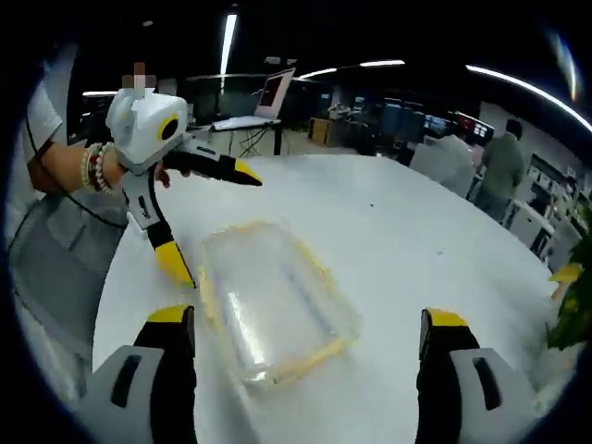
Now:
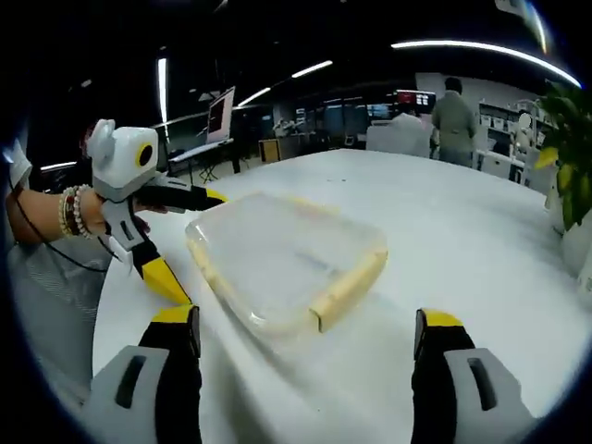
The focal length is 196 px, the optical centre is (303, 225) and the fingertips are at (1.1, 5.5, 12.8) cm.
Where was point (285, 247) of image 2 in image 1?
[288, 284]
